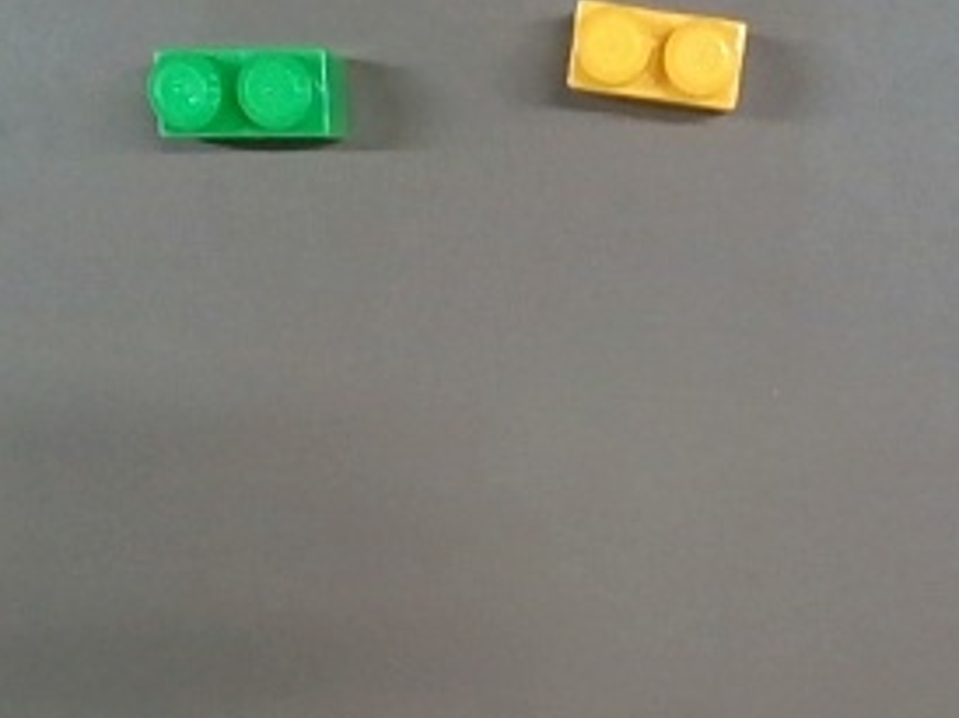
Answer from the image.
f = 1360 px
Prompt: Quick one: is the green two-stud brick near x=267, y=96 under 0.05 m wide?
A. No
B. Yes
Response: B

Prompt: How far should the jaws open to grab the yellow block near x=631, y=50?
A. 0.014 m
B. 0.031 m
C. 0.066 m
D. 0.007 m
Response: B

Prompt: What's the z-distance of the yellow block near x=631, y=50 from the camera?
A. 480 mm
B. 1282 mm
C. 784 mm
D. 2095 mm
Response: A

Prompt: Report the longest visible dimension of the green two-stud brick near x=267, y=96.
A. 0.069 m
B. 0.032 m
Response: A

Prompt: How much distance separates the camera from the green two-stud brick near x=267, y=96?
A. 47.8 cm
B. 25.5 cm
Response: A

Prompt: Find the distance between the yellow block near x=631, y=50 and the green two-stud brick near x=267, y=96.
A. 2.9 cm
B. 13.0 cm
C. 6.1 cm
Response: B

